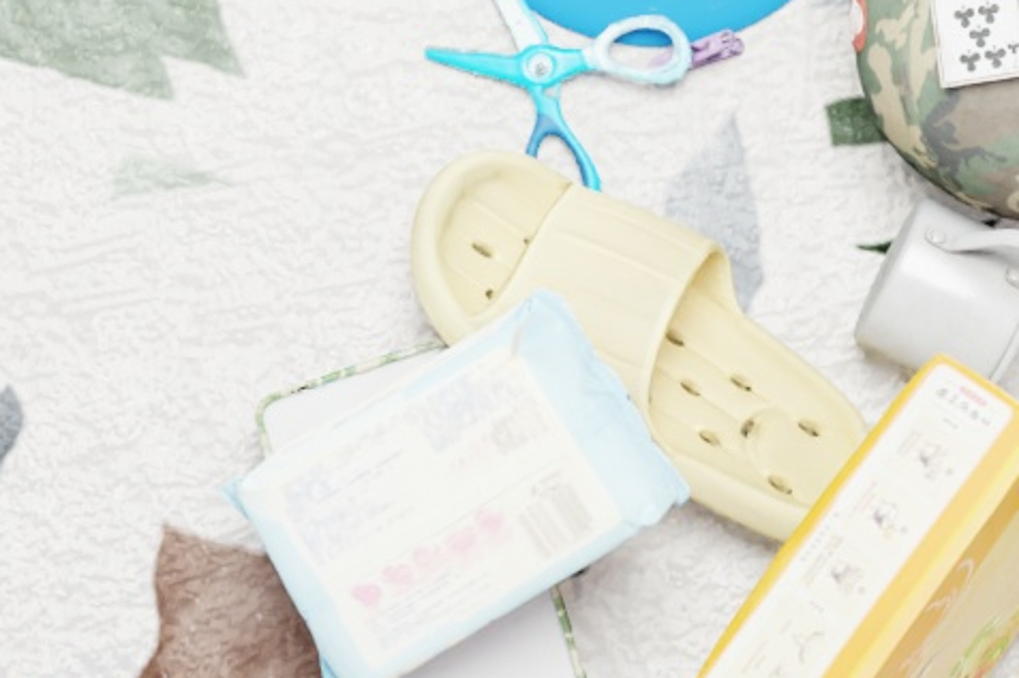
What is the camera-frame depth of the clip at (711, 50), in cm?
99.6
